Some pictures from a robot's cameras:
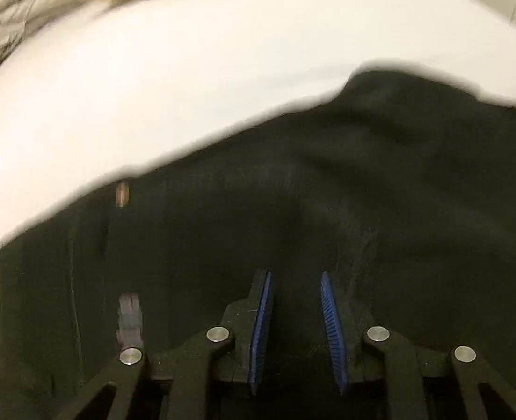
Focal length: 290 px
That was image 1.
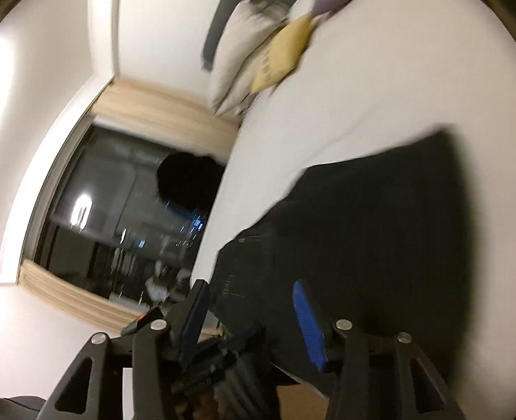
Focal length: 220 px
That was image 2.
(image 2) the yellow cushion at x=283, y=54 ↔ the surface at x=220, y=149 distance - 2.072 m
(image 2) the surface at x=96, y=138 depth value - 2.439 m
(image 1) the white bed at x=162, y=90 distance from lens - 0.323 m
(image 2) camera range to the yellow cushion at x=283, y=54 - 0.761 m
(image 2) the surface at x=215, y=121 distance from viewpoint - 2.740 m
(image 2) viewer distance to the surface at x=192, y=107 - 2.652 m
